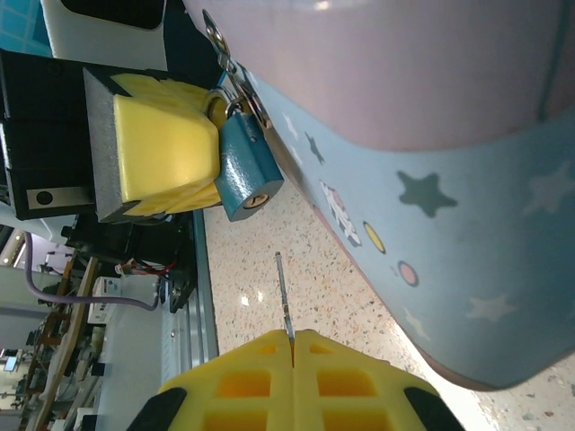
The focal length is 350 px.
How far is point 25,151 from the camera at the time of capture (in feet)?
0.46

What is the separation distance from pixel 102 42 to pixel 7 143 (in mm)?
57

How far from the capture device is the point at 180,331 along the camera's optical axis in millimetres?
428

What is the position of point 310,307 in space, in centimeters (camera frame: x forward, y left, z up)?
(23.5, -1.4, -5.9)

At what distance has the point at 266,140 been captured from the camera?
0.336 ft

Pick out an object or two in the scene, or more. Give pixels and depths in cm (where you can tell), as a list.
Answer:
- light-blue cartoon tin (431, 180)
- small teal padlock (245, 166): 10.3 cm
- key (283, 296)

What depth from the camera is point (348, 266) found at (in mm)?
215

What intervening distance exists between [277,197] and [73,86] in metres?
0.20

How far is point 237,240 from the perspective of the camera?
36.6cm

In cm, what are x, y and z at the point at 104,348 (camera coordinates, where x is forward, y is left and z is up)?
(86.9, 45.9, -32.4)

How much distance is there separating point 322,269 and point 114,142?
0.516ft

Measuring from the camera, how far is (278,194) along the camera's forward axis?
31.9 centimetres

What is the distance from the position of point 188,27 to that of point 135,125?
62.2cm

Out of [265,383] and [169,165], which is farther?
[169,165]

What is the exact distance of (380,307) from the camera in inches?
7.29

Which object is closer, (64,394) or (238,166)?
(238,166)

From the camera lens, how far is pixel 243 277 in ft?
1.09

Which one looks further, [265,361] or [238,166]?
[238,166]
